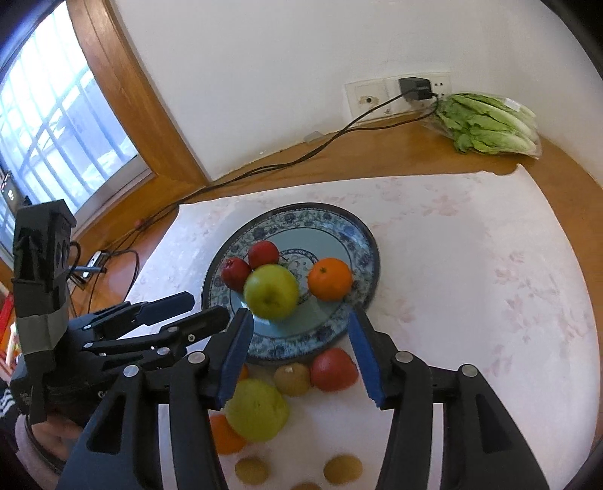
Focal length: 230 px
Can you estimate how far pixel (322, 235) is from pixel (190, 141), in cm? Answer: 35.2 cm
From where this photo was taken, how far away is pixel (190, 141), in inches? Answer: 15.3 in
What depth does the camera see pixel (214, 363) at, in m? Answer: 0.072 m
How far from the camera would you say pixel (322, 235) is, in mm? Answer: 240 mm
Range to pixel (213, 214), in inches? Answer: 14.2 in
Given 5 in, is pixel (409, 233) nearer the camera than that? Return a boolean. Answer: false
